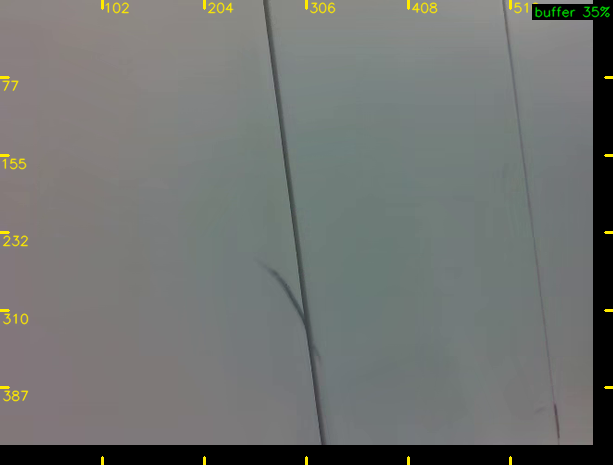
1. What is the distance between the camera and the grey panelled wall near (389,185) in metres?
about 0.548 m
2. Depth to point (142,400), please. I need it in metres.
about 0.394 m
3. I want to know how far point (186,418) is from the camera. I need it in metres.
about 0.414 m
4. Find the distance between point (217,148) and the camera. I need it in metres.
about 0.440 m
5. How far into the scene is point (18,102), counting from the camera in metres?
about 0.353 m
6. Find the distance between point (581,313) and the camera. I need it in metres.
about 0.735 m
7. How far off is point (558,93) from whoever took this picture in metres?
about 0.722 m
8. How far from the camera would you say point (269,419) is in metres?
about 0.458 m
